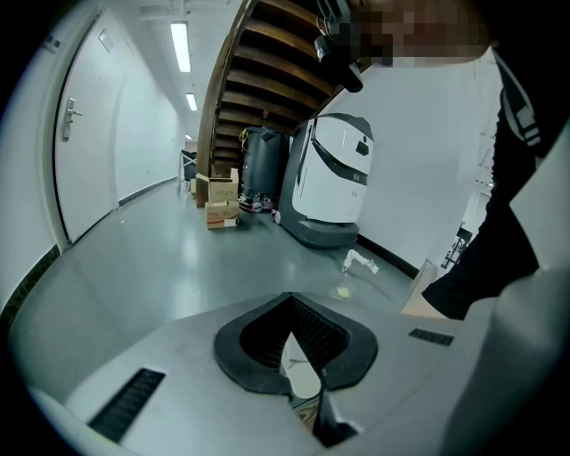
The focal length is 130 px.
Check the photo: how much farther is the surface at <171, 196> than the surface at <352, 203>?
Answer: ~86cm
Which is further off, the surface at <186, 180> or the surface at <188, 139>?
Answer: the surface at <188, 139>
I'd like to know the distance between the surface at <188, 139> and the surface at <171, 196>.
Answer: ~349cm
Need to know how much deeper the surface at <277, 132> is than the surface at <371, 309>.
Answer: ~84cm
From the surface at <371, 309>, how far is the surface at <277, 132>?
Answer: ~186cm
Determine the distance from the surface at <352, 203> to the surface at <396, 283>.
Answer: ~69cm
From the viewpoint of this shot, is the surface at <396, 283> under 200cm away?
Answer: yes
